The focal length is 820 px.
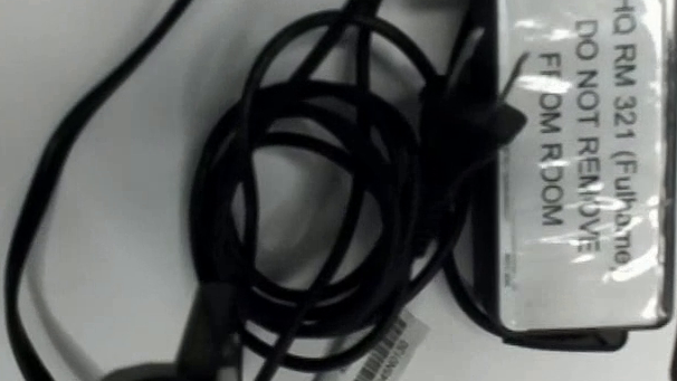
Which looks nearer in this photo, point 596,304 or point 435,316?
point 596,304

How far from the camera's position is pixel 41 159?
0.780 ft

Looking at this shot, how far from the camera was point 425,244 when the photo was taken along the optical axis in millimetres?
219

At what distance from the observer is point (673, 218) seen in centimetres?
21.3

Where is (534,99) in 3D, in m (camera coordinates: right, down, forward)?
(0.049, -0.023, 0.210)

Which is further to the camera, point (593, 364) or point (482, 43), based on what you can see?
point (593, 364)

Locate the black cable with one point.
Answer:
(403, 190)

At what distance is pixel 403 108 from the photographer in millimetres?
230

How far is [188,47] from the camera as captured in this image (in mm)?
238

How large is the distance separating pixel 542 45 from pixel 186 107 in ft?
0.33

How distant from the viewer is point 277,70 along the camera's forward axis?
0.23 meters

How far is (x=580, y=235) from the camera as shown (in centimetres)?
21.2

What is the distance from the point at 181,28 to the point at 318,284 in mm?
85

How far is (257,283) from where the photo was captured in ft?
0.74

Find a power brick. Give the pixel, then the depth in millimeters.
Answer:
[587,150], 211 millimeters

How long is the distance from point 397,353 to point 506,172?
2.58 inches

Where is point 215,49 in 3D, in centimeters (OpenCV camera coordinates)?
(-3.6, -4.1, 23.8)

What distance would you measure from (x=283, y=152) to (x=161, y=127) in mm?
37
